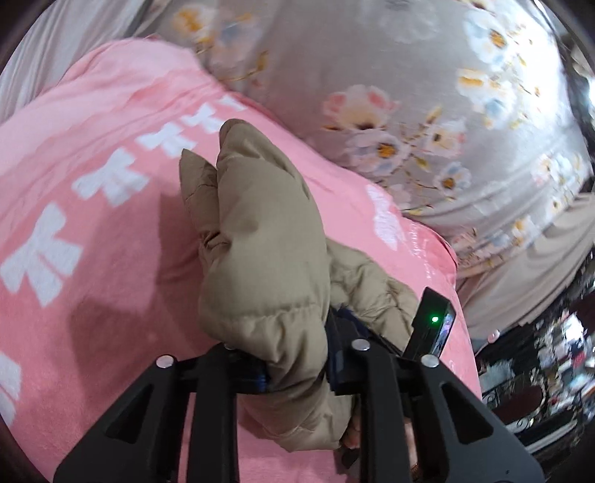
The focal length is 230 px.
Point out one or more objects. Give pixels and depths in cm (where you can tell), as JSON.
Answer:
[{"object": "jacket", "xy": [260, 237]}, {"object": "pink blanket", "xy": [93, 260]}, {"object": "green light", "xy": [435, 319], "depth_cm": 17.6}]

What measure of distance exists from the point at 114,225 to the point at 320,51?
63.2cm

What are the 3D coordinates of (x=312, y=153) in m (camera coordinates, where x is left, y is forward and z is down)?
(-0.052, 0.714, -0.293)

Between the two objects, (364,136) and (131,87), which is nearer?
(131,87)

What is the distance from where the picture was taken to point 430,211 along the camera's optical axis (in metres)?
0.823

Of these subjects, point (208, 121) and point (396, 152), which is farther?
point (396, 152)

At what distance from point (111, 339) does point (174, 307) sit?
0.084 meters

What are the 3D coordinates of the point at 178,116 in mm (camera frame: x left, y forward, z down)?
(256, 392, -272)

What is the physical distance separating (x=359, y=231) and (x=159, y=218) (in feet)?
1.544

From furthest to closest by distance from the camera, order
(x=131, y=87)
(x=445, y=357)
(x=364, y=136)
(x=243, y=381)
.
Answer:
(x=364, y=136), (x=445, y=357), (x=131, y=87), (x=243, y=381)

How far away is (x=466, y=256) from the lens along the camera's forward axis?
0.876m

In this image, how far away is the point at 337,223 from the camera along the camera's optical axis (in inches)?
21.10

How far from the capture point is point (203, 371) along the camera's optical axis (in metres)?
0.067

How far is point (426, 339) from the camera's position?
17.2 centimetres

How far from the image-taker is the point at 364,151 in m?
0.687

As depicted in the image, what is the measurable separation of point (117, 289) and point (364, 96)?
702mm

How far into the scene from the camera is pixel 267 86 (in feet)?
1.913

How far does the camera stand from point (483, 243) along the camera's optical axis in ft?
2.654
